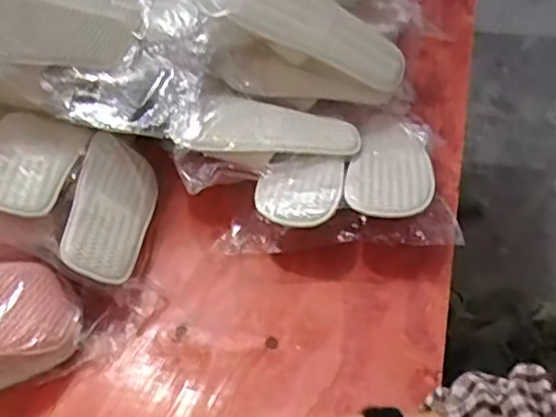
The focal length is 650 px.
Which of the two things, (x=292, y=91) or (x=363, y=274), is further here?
(x=292, y=91)

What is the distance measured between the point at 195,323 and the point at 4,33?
0.39 m

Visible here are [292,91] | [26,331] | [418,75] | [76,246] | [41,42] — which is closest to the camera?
[26,331]

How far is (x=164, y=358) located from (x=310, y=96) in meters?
0.42

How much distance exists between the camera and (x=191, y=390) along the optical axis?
0.61 m

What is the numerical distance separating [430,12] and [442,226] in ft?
2.00

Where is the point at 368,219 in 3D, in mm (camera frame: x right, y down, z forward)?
(99, 12, 702)

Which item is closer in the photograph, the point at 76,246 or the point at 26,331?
the point at 26,331

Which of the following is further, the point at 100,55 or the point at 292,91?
the point at 292,91

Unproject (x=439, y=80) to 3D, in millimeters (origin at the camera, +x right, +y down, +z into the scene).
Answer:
(256, -203, 1028)

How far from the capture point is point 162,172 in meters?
0.84

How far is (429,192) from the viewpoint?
730mm

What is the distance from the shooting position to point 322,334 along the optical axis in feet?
2.14

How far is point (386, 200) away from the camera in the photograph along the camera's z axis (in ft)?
2.35

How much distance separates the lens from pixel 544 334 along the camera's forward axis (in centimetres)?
115.5

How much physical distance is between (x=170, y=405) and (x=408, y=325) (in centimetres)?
24.8

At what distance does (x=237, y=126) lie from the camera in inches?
31.04

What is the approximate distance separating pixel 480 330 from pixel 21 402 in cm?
81.5

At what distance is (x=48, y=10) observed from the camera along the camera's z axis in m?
0.76

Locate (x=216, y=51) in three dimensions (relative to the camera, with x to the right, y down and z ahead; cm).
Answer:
(-7.9, -20.3, 84.1)

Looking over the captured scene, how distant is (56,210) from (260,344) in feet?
0.86

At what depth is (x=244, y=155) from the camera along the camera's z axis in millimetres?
768

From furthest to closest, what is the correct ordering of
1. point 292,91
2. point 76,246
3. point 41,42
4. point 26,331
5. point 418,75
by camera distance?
point 418,75 → point 292,91 → point 41,42 → point 76,246 → point 26,331
